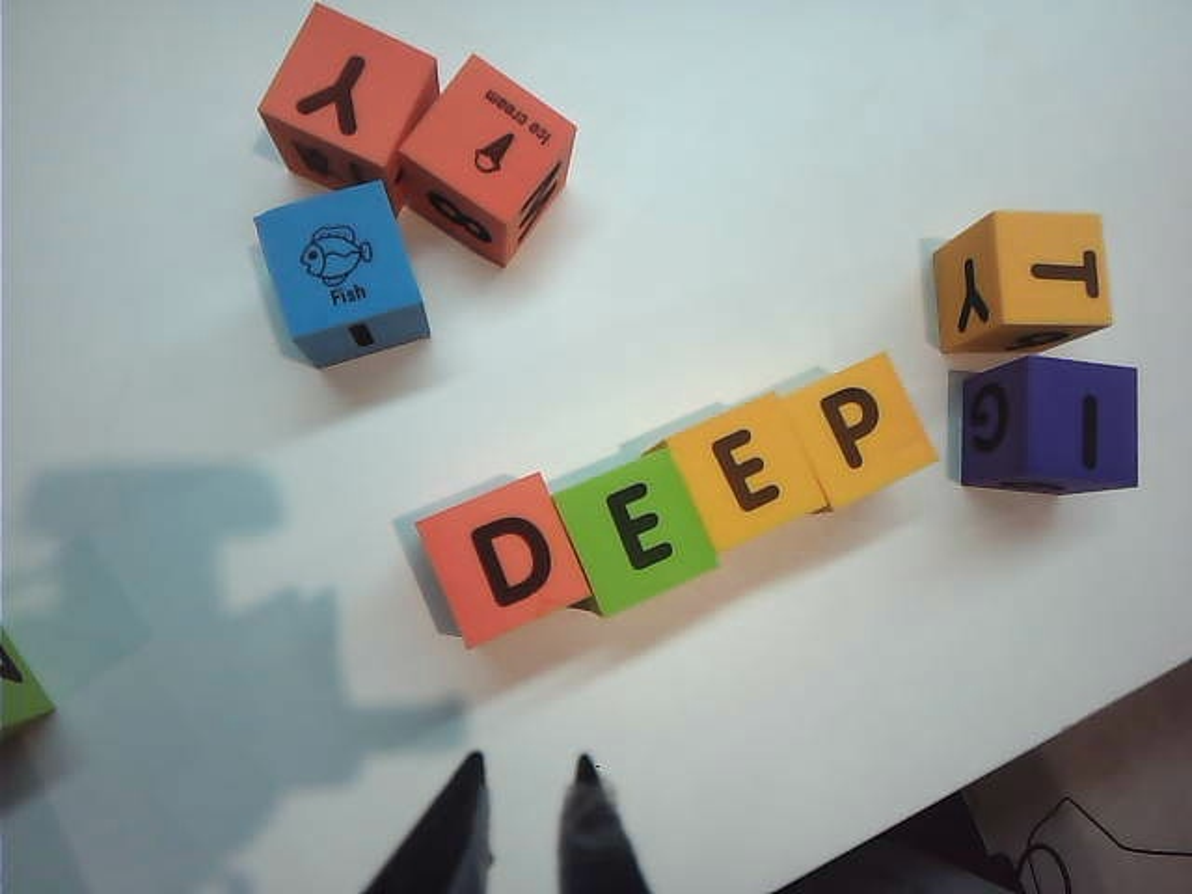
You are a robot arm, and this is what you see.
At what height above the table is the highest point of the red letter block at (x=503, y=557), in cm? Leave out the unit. 5.0
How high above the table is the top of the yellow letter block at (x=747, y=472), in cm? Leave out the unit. 4.9
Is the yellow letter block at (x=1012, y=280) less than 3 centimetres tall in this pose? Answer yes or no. no
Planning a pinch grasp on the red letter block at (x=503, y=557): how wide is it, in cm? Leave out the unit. 4.9
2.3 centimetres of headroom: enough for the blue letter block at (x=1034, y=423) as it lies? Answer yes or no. no
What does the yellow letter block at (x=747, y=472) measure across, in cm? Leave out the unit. 4.8
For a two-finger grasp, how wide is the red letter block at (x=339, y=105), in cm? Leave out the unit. 5.3
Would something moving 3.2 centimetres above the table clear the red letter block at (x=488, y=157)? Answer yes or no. no
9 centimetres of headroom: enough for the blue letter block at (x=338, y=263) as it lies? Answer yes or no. yes
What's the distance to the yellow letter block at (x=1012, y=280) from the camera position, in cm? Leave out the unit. 35.8
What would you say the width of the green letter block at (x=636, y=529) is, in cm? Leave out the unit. 4.7
